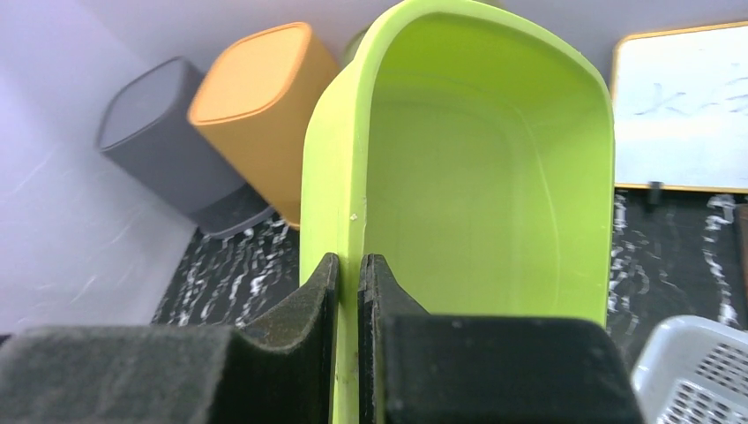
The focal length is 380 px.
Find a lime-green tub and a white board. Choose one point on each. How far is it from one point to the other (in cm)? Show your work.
Lime-green tub: at (458, 183), depth ≈ 24.9 cm
White board: at (678, 68), depth ≈ 50.6 cm
Offset in the image plane ≈ 39.4 cm
Depth offset = 50.6 − 24.9 = 25.7 cm
Straight-line distance = √(offset in the image plane² + depth offset²) = √(39.4² + 25.7²) = 47.0 cm
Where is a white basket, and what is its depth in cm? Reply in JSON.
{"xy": [689, 377], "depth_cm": 42.8}
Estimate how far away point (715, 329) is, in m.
0.369
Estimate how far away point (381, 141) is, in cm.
22.1
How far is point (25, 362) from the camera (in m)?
0.031
